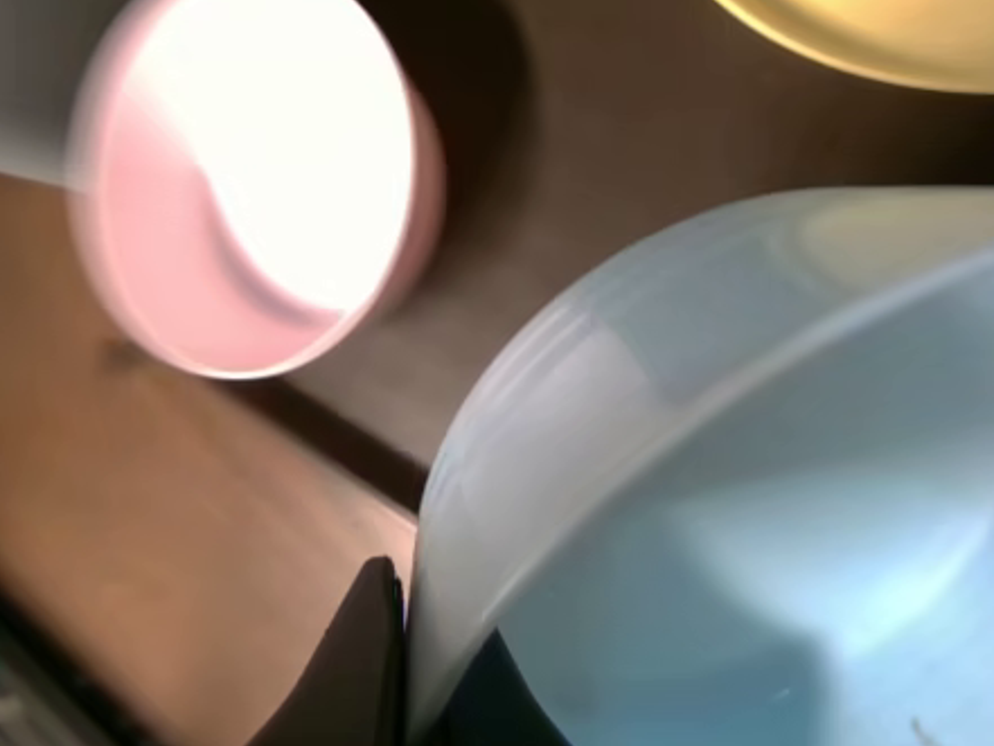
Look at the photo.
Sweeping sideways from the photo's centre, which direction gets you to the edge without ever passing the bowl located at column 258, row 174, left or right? Right.
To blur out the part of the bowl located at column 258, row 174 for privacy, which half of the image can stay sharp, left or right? Right.
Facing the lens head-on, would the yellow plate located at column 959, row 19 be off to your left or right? Left.
